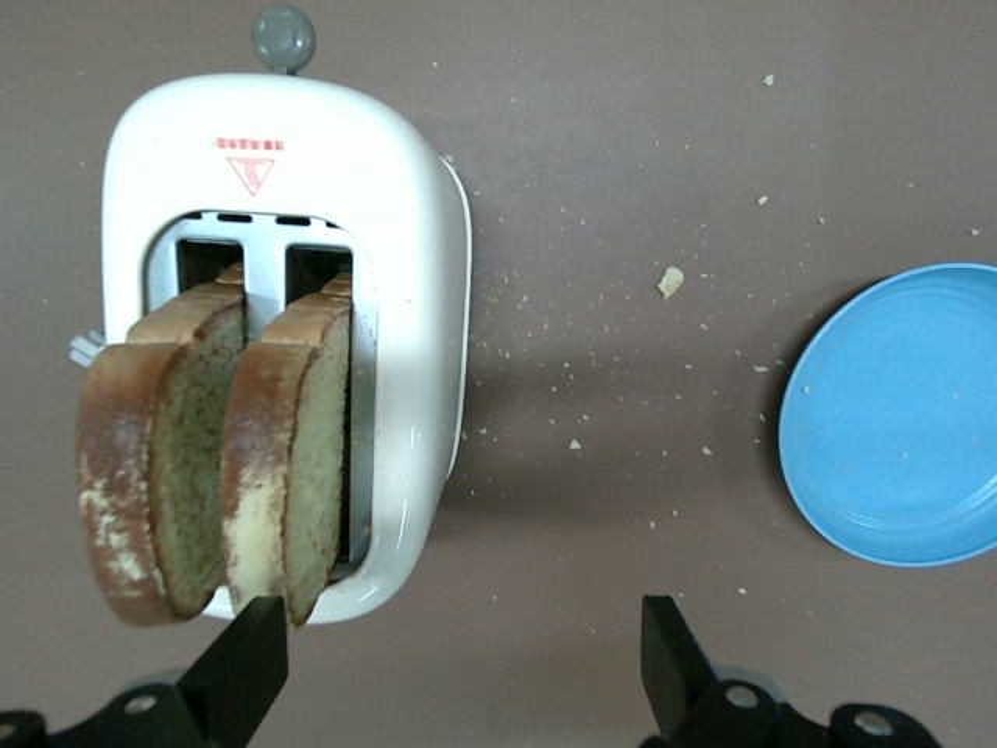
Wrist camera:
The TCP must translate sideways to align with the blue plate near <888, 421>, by 265mm to the right.
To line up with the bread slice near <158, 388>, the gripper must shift left.
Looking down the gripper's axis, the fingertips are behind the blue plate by 236mm.
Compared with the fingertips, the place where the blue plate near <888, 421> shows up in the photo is higher.
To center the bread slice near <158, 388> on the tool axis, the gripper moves 91mm to the left and 59mm up.
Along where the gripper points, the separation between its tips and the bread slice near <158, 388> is 16mm.
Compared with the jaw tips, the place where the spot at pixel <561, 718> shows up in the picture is lower.
